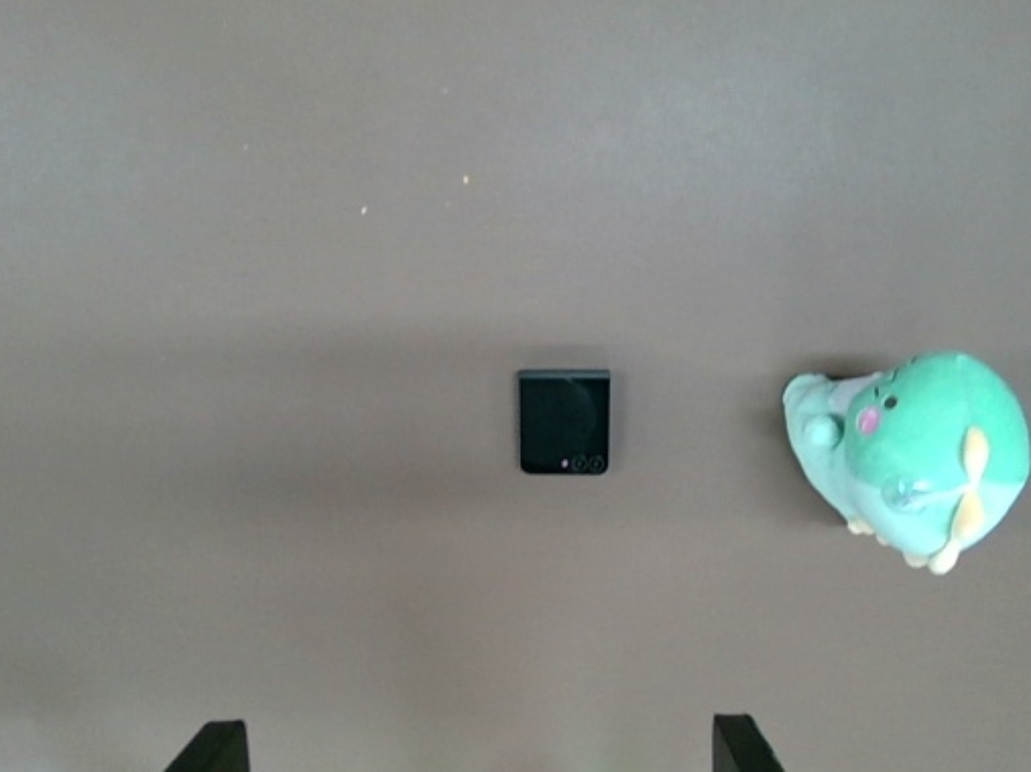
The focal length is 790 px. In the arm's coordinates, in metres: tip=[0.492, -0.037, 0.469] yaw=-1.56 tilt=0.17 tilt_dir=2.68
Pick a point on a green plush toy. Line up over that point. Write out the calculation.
Green plush toy: pixel (916, 452)
Spot straight below the gripper: (559, 365)
Offset right in the picture ≈ 0.211 m
Offset up in the picture ≈ -0.022 m
Picture right, in the arm's axes = (cos(yaw), sin(yaw)) = (cos(-1.56), sin(-1.56)) = (0.011, -1.000)
Picture up, in the arm's axes = (-sin(yaw), cos(yaw)) = (1.000, 0.011)
Move = offset right · picture right + offset up · picture up = 0.211 · (0.011, -1.000) + (-0.022) · (1.000, 0.011) = (-0.020, -0.211) m
Target = tip + move = (0.492, -0.037) + (-0.020, -0.211) = (0.472, -0.248) m
Length of the move = √((-0.020)² + (-0.211)²) = 0.212 m
Lined up before moving (within 0.02 m)? 0.212 ≥ 0.02, so no
